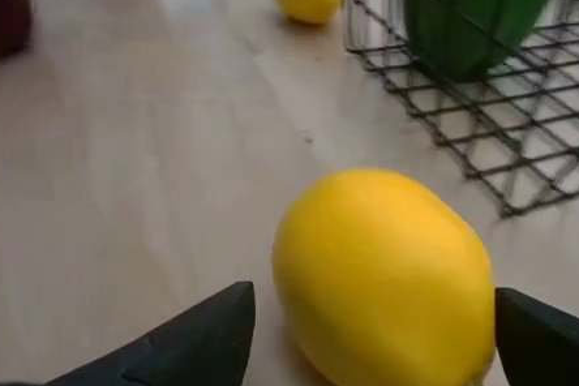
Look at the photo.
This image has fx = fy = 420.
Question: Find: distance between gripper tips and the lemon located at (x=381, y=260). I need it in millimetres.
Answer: 19 mm

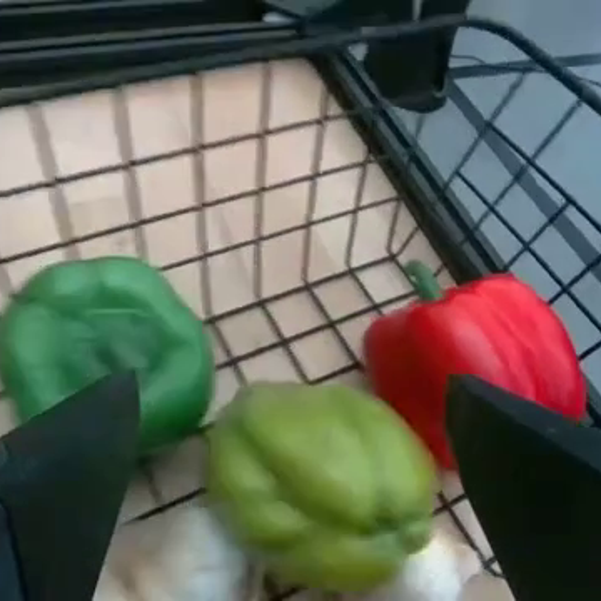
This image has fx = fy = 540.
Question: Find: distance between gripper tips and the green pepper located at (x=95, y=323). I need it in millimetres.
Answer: 92 mm

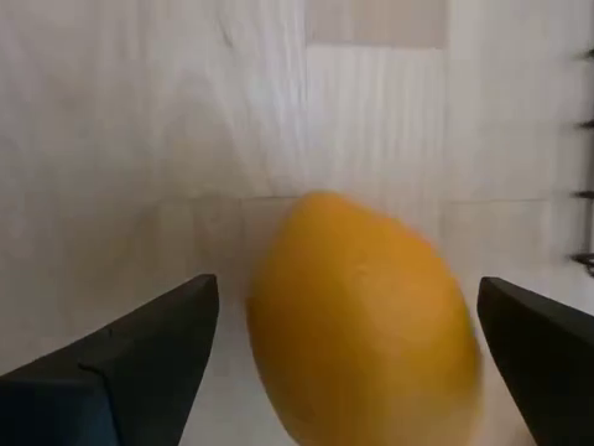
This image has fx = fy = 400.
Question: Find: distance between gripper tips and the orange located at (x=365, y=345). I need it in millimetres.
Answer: 27 mm

